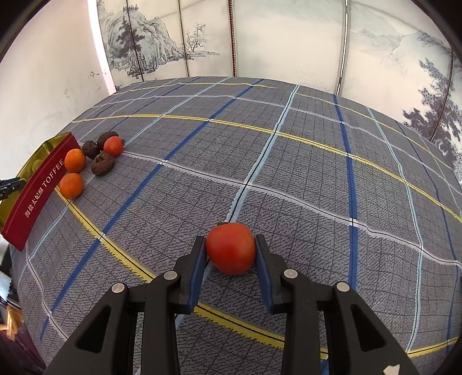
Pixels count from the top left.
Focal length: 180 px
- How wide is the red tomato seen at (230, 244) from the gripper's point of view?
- 2.9 centimeters
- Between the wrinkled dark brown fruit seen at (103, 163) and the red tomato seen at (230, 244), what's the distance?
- 19.6 centimeters
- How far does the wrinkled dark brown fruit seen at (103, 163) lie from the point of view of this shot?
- 18.4 centimeters
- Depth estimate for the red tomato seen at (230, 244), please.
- 10.2 centimeters
